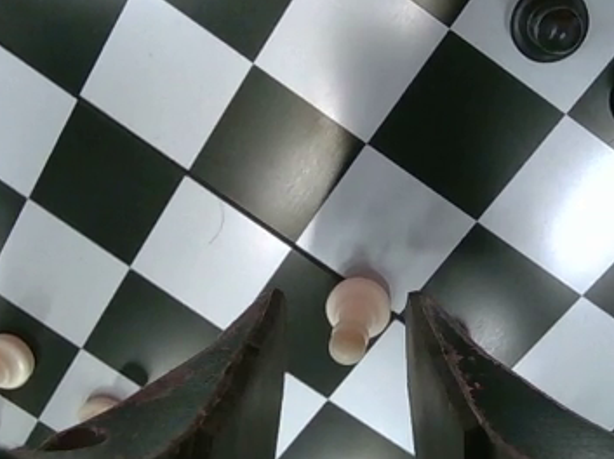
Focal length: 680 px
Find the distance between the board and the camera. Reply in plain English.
The board appears at a camera distance of 6.3 in.
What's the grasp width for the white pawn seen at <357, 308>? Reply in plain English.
Width-wise, the white pawn seen at <357, 308> comes in at 0.6 in.
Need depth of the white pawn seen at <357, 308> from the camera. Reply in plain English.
The white pawn seen at <357, 308> is at a depth of 6.4 in.
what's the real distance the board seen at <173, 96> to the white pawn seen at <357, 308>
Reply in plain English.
The 3D distance between the board seen at <173, 96> and the white pawn seen at <357, 308> comes to 2.6 in.
